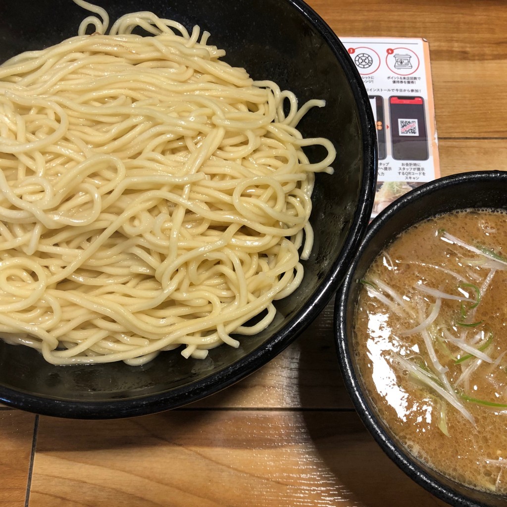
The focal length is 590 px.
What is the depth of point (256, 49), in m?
0.303
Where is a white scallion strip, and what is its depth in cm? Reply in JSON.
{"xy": [434, 386], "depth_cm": 25.6}
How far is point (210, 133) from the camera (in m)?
0.274
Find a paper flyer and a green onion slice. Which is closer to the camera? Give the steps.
Paper flyer: at (399, 111), depth ≈ 34.8 cm
Green onion slice: at (479, 348), depth ≈ 26.1 cm
Compare the depths: 26.1 < 34.8
Closer: green onion slice
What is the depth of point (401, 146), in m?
0.340
